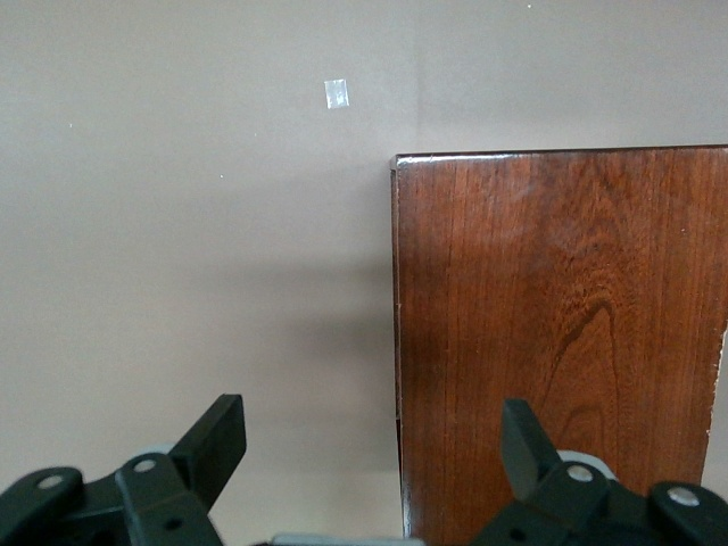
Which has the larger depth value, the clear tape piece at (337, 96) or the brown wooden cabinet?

The clear tape piece is the more distant one.

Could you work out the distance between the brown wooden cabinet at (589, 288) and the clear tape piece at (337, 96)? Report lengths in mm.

It's about 337 mm.

